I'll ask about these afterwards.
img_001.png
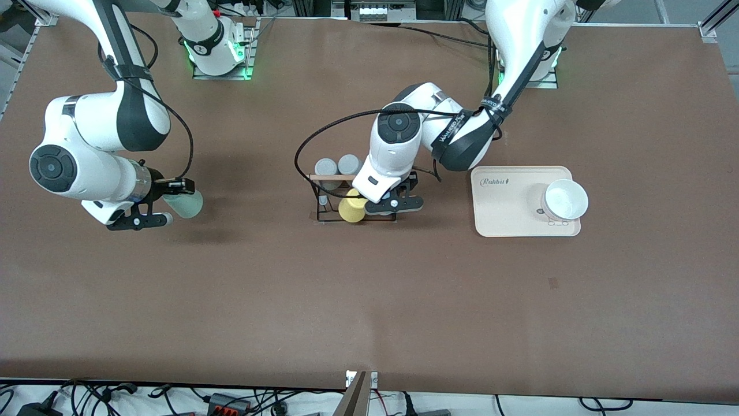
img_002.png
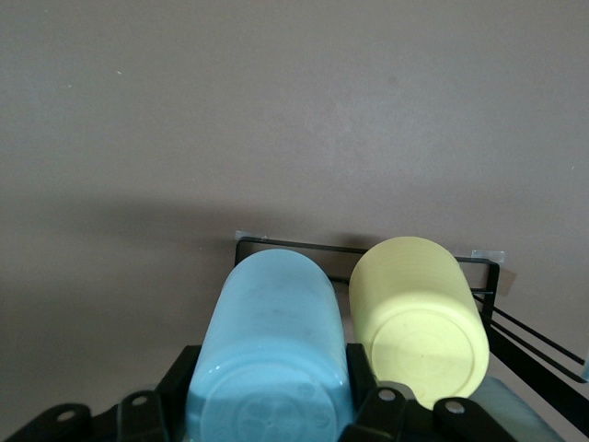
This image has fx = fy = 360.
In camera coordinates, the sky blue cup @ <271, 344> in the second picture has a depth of 0.12 meters.
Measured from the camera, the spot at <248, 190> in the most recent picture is 0.30 meters away.
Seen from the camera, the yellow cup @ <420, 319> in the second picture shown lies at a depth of 0.15 meters.
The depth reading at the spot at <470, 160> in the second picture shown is 0.31 meters.
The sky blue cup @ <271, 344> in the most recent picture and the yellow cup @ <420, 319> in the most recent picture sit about 0.07 meters from each other.
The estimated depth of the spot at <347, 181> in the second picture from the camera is 0.30 meters.
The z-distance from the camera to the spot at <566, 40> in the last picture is 0.30 meters.
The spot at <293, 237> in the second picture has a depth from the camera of 0.31 meters.
